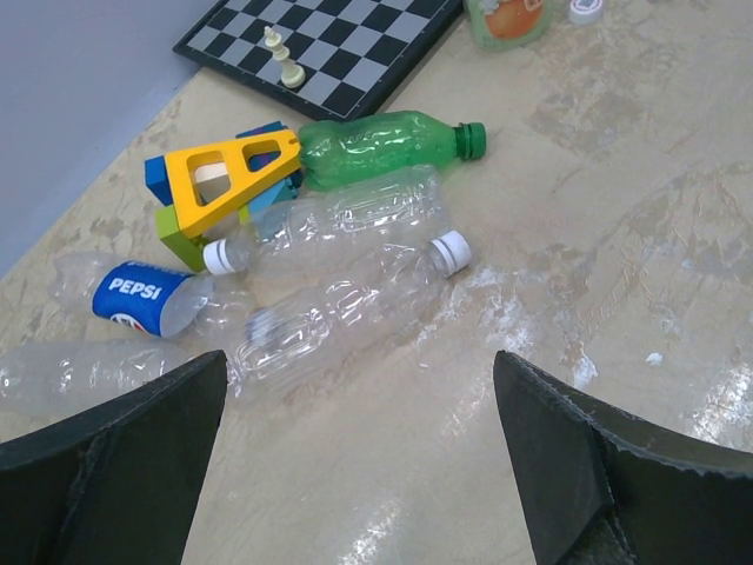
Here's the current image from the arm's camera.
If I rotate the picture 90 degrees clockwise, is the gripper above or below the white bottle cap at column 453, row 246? above
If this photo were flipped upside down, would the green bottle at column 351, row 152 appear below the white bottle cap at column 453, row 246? yes
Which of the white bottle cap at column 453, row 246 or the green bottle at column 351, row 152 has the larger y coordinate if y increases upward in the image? the green bottle
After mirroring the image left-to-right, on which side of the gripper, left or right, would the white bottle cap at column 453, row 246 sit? left
